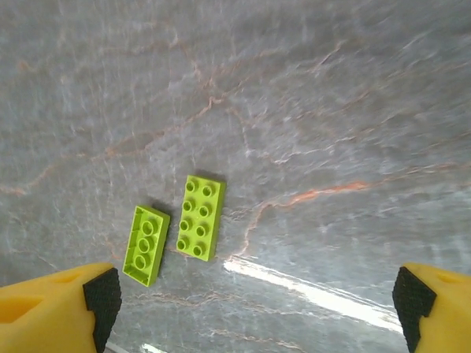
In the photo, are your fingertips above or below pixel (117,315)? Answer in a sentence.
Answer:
The fingertips appear above pixel (117,315) in the photo.
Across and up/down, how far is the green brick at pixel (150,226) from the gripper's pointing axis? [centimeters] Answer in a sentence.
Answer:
The in-plane displacement from the gripper axis to the green brick at pixel (150,226) amounts to 9.3 cm to the left and 9.7 cm down.
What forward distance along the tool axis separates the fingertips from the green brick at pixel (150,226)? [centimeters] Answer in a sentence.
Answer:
Ignoring sideways offset, the green brick at pixel (150,226) is ahead of the fingertips along the gripper's axis by 14.9 cm.
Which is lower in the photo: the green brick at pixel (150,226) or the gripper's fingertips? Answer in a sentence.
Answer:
In the photo, the gripper's fingertips appear lower than the green brick at pixel (150,226).
